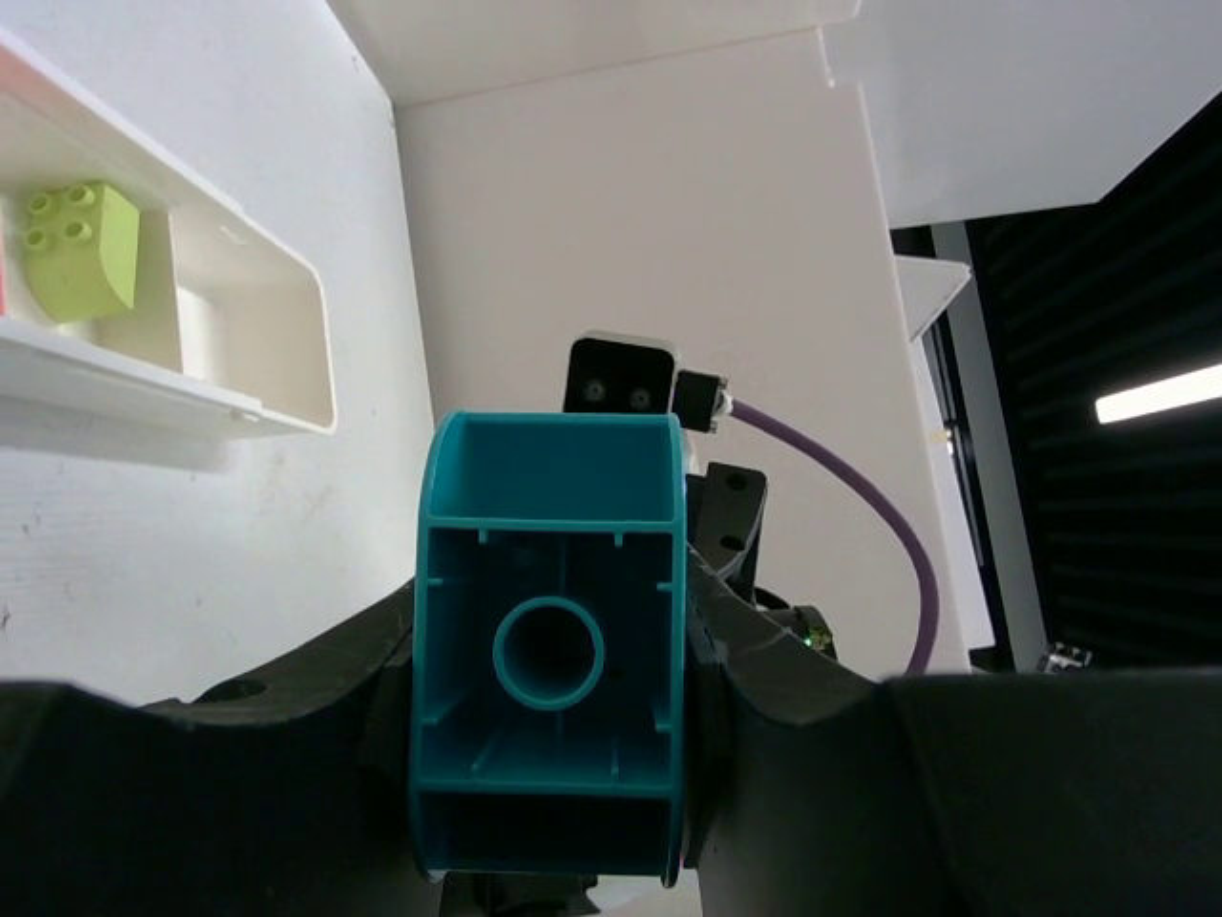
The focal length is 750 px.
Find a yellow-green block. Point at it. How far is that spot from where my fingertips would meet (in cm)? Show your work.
Where the fingertips would meet: at (585, 550), depth ≈ 14.9 cm
Yellow-green block: at (83, 234), depth ≈ 27.7 cm
Ahead = object depth - fingertip depth = 27.7 - 14.9 = 12.8 cm
Right of the fingertips ≈ -19.4 cm
Down from the fingertips ≈ -10.4 cm
Total distance = √(ahead² + right² + down²) = √(12.8² + (-19.4)² + (-10.4)²) = 25.5 cm
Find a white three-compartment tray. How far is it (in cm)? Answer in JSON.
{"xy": [218, 352], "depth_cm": 41.2}
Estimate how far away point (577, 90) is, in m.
0.88
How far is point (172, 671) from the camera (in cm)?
34.1
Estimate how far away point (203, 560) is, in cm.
37.5
